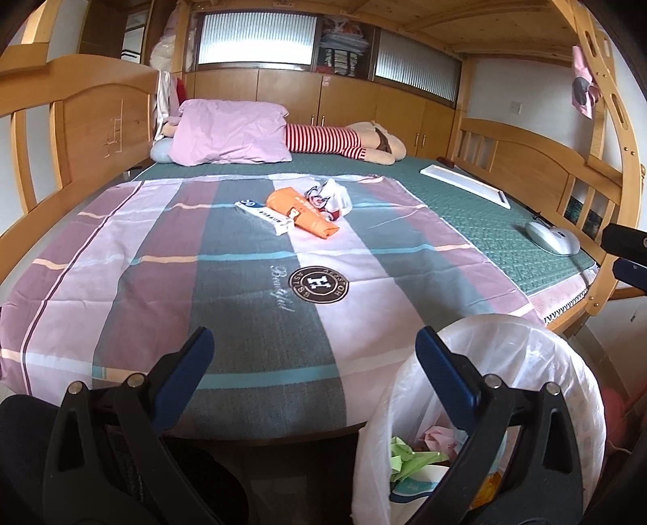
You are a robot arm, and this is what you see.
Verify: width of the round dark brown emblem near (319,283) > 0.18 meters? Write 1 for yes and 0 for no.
0
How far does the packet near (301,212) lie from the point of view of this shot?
~45.1 centimeters
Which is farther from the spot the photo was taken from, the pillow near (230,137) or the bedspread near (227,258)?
The pillow
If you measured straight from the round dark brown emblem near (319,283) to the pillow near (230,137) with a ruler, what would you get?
~79.9 centimeters
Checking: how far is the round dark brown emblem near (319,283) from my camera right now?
~34.3 centimeters
